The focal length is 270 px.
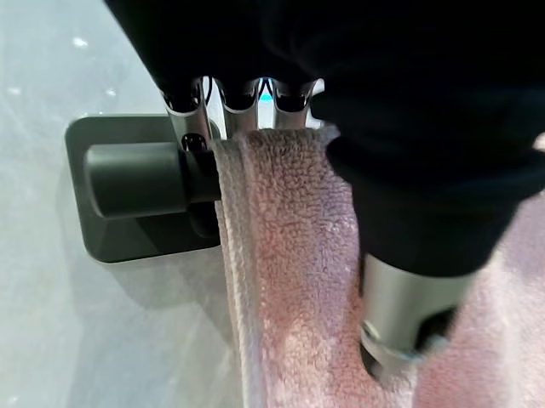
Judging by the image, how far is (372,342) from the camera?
88mm

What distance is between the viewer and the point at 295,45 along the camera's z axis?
0.205 feet

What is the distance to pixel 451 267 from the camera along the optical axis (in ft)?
0.202

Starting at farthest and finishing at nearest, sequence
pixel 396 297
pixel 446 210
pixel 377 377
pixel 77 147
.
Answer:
pixel 77 147
pixel 377 377
pixel 396 297
pixel 446 210

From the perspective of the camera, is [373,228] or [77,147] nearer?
[373,228]

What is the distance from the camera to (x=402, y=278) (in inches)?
2.79

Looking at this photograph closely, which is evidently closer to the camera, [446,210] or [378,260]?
[446,210]

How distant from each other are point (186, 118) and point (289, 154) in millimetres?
46

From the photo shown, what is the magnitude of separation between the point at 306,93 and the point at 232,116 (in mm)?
40

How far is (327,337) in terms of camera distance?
109 mm

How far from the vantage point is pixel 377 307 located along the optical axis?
3.22 inches

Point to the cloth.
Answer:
[290,281]

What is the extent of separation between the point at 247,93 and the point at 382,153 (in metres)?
0.075

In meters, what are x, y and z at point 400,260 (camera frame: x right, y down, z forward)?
(0.032, 0.011, 0.068)

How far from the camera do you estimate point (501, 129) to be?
0.045 m

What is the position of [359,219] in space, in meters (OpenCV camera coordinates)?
(0.024, 0.000, 0.076)

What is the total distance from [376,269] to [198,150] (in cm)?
8.6

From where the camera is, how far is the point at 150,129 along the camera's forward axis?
13.2 centimetres
